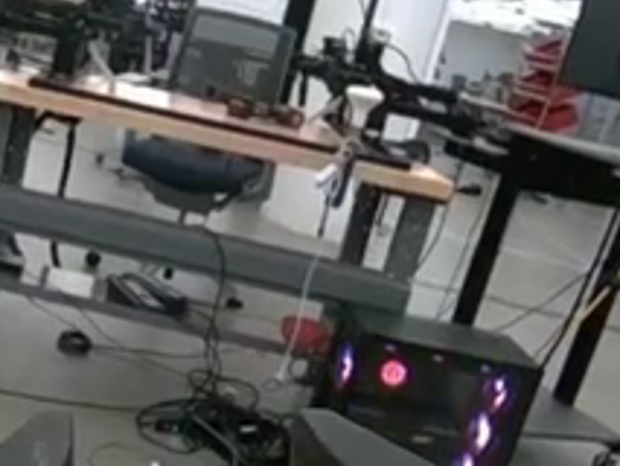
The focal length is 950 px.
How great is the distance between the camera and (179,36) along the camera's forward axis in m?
2.506

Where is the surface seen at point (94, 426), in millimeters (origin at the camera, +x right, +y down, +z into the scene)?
(-573, 518, 2450)

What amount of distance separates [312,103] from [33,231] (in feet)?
2.874

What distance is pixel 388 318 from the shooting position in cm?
252.2

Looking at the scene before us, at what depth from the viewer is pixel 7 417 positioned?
233.7 cm

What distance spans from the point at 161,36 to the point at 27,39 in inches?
15.29

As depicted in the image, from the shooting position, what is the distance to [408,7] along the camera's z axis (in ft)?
10.933

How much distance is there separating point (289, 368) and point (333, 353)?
17.63 inches

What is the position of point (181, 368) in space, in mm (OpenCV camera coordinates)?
(-416, 436, 3022)

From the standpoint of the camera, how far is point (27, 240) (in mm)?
3087

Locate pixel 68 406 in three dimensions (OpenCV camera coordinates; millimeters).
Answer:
(-664, 479, 2523)

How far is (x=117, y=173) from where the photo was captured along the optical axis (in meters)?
3.095

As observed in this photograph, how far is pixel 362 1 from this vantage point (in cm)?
322.2

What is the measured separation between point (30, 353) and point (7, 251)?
341 millimetres

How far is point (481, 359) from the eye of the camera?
241.8 cm

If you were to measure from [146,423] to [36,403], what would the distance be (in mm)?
309

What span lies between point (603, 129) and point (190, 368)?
54.90 inches

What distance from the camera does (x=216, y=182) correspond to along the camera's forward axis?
2.949 metres
